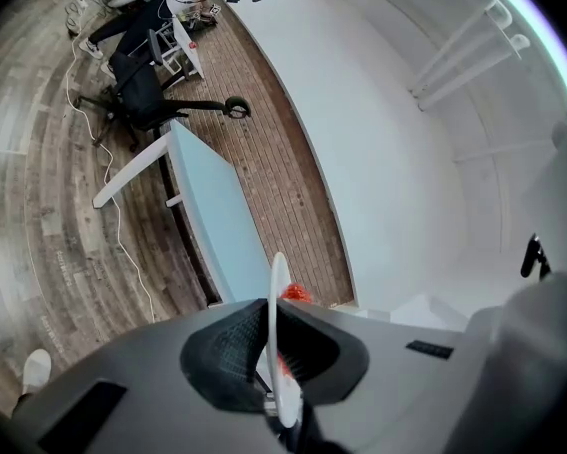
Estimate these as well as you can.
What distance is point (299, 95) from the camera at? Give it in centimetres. Around 103.4 centimetres.
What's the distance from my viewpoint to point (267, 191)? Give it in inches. That's 49.3 inches.
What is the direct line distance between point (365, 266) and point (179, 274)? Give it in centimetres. ~160.6 centimetres
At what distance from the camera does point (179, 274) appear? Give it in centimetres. I'd estimate 109.2 centimetres.
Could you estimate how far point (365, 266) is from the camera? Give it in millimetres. It's 1217 millimetres away.
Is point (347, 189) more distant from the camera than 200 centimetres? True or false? false
